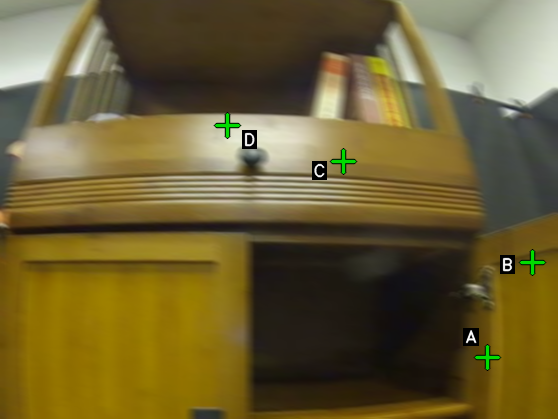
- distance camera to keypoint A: 13.9 inches
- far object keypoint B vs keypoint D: Keypoint D
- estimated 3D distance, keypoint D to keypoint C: 5.6 inches
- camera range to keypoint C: 17.2 inches
